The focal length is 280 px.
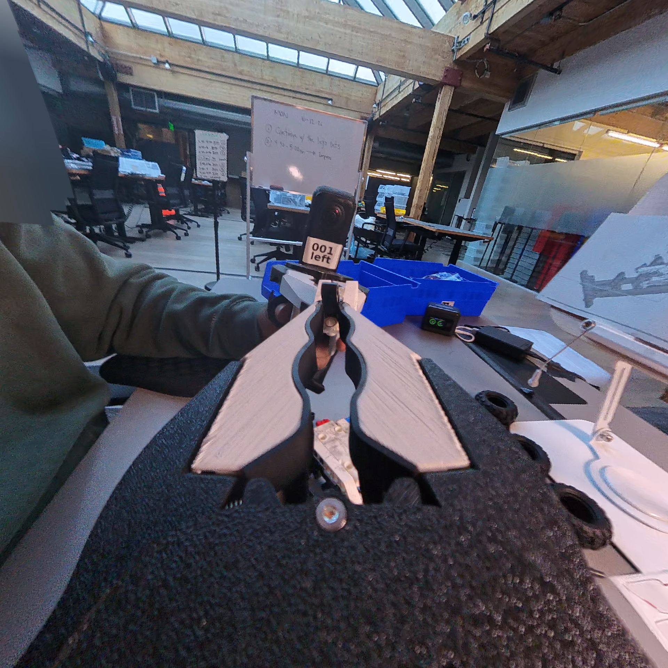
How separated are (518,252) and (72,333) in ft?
19.815

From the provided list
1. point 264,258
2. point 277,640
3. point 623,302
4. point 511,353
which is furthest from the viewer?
point 264,258

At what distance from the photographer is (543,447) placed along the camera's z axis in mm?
357

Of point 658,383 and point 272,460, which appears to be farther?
point 658,383

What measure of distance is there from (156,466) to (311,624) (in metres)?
0.046

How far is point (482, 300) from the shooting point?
0.776 metres

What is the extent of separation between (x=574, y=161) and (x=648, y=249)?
208.85 inches

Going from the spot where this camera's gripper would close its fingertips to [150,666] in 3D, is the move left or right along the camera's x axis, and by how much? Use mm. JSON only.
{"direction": "left", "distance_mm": 24}

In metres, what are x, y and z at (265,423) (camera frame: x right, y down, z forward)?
(-0.018, 0.024, 0.073)

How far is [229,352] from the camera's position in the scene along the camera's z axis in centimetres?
37.0

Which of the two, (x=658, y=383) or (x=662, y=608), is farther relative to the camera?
(x=658, y=383)

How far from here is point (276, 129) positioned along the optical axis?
216.1 centimetres

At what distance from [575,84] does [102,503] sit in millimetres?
6258

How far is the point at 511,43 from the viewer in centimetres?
435.7

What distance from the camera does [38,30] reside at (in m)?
4.575

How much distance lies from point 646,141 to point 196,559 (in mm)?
5285

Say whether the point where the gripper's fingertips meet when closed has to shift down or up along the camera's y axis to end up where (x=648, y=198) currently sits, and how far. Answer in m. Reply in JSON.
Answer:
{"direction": "up", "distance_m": 0.143}

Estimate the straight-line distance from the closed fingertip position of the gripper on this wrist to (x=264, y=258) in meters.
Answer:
3.652

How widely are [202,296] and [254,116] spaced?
2380mm

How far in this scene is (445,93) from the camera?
478.5cm

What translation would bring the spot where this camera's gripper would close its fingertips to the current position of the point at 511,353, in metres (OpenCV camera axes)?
(0.372, 0.055, 0.434)

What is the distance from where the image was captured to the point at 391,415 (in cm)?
7.6

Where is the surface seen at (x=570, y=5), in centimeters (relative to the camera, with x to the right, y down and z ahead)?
(294.8, -409.3, 349.4)

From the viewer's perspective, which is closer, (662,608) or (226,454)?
(226,454)

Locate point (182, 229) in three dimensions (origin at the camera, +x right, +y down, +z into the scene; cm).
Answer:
(-254.5, -176.2, 470.7)

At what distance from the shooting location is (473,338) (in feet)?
2.091

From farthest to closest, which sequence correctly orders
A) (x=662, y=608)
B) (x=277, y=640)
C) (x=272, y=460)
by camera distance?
(x=662, y=608)
(x=272, y=460)
(x=277, y=640)
